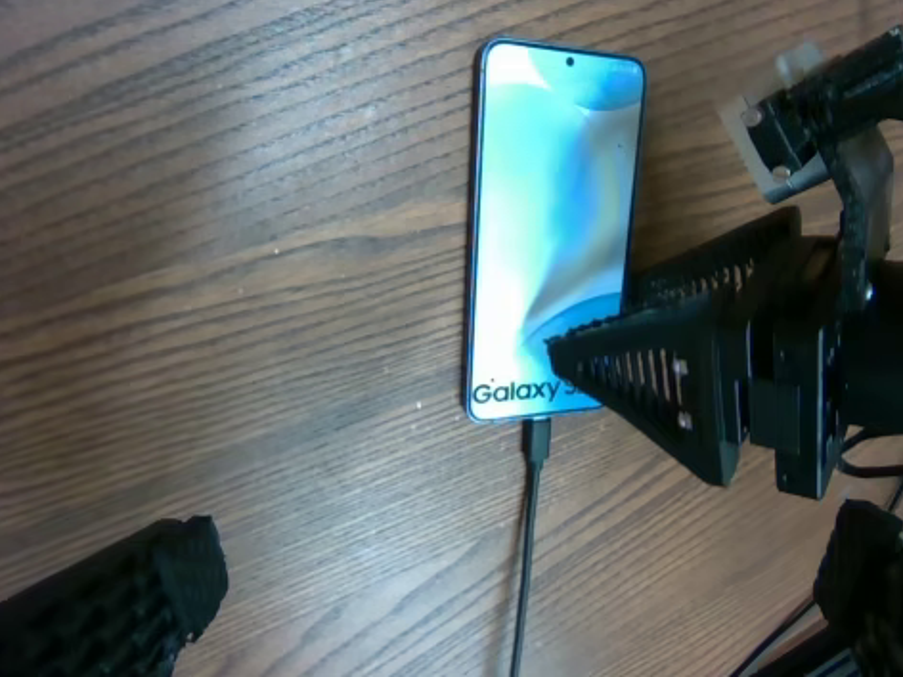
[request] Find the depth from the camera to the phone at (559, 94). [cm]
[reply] 24.9 centimeters.
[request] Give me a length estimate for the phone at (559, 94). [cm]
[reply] Roughly 15.6 centimeters at its longest.
